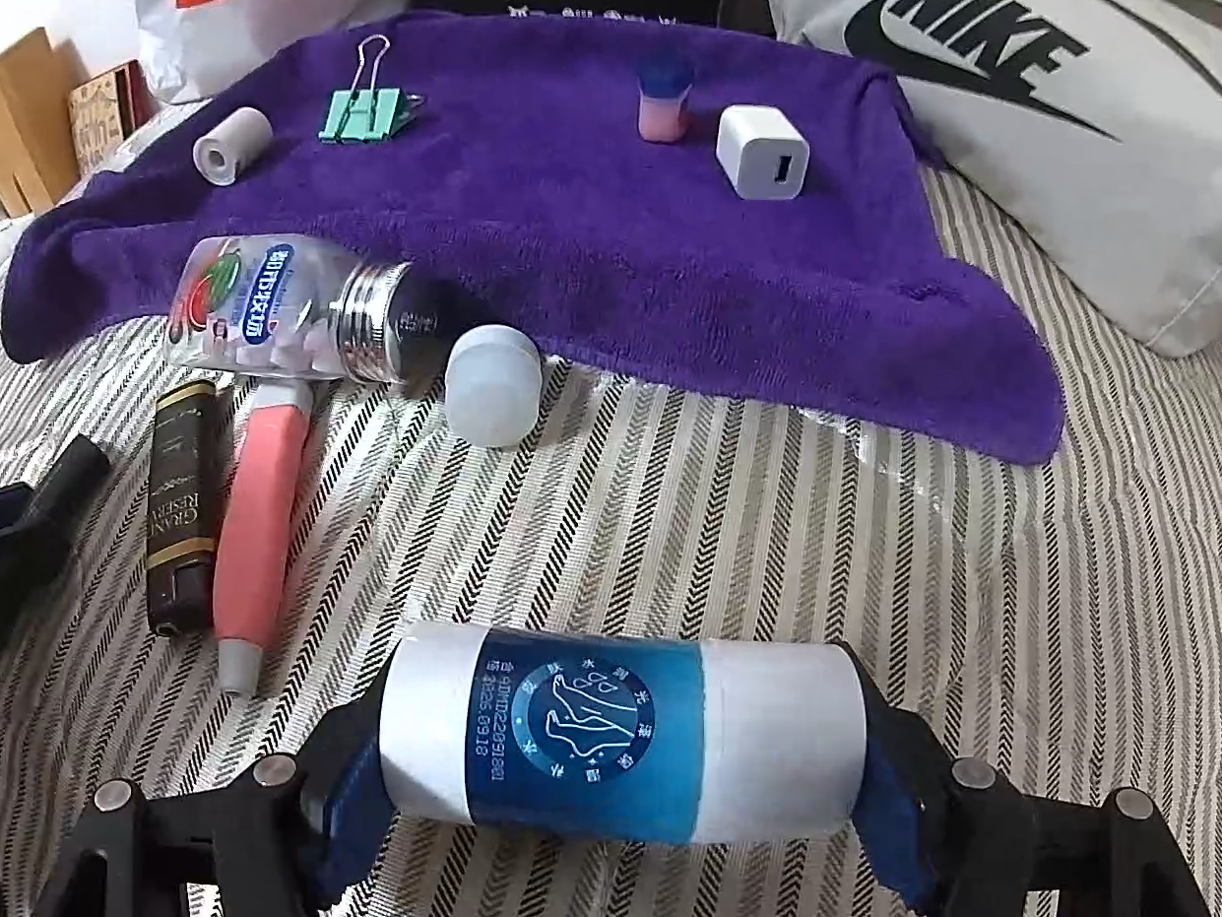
- Where, left or right, would the pink tube be in a left-right mirrored copy of the picture?
- right
- From the viewpoint of someone standing in front of the camera but facing toward the lens, on which side, left or right, does the white cap at (494, 384) sit relative to the pink tube?
- left
- A rope from the camera is just long enough to reach the pink tube. Would it reach the blue label at (622, 739) too?
- yes
- If both were the same real size, which would look smaller in the photo: the blue label at (622, 739) or the watermelon label at (288, 305)?
- the watermelon label
- Looking from the camera, where would a wedge on the blue label at (622, 739) stop it from drifting sideways into the watermelon label at (288, 305), left or right?
- left
